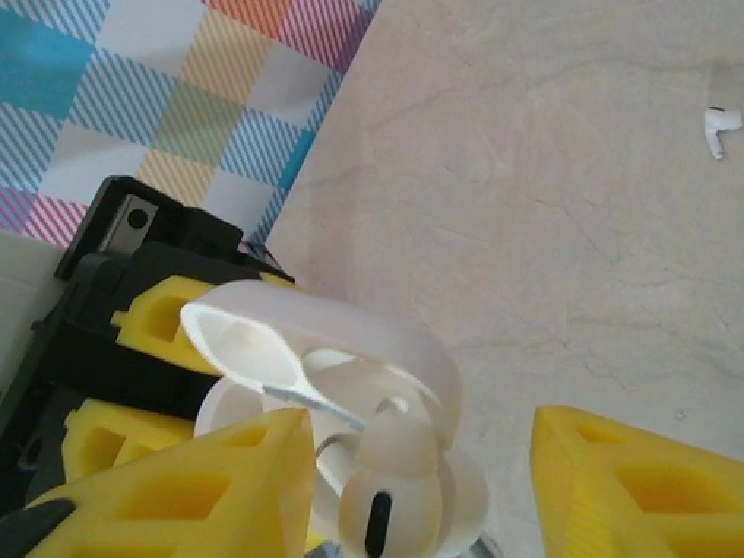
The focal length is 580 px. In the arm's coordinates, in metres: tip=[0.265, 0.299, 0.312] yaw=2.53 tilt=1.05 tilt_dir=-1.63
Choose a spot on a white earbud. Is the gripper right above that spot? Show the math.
White earbud: at (718, 121)
Where the gripper would land: (447, 436)
Offset right in the image ≈ -0.004 m
Offset up in the image ≈ 0.187 m
Image right, in the arm's axes = (cos(yaw), sin(yaw)) = (cos(2.53), sin(2.53)) = (-0.819, 0.574)
Image up, in the arm's axes = (-sin(yaw), cos(yaw)) = (-0.574, -0.819)
Move = offset right × image right + offset up × image up = -0.004 × (-0.819, 0.574) + 0.187 × (-0.574, -0.819) = (-0.104, -0.155) m
Goal = tip + move = (0.265, 0.299) + (-0.104, -0.155) = (0.161, 0.144) m
Distance to move = √((-0.104)² + (-0.155)²) = 0.187 m
Lined up (within 0.02 m)? 0.187 ≥ 0.02, so no
